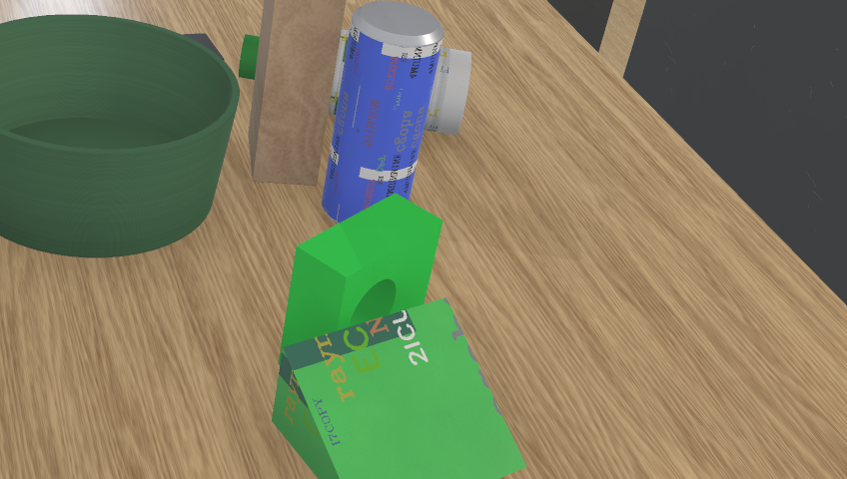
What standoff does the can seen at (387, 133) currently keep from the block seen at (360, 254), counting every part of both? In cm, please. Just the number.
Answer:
6.6
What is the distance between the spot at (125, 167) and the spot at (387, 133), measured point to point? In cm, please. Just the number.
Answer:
15.1
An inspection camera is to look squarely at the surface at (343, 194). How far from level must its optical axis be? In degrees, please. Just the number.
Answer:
0
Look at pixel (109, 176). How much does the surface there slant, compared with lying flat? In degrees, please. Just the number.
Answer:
83
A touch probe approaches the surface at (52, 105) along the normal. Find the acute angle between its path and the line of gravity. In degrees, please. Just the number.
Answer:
83
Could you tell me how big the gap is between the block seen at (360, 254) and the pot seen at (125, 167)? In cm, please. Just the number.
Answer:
10.3
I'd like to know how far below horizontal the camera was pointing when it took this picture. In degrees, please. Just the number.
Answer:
34
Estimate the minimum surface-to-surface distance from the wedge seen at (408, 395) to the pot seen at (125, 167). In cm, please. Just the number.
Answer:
14.2
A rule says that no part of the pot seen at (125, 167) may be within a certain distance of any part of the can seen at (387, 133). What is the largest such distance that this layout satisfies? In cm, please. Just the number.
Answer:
5.7
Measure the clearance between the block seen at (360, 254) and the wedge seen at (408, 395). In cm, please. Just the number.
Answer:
0.4
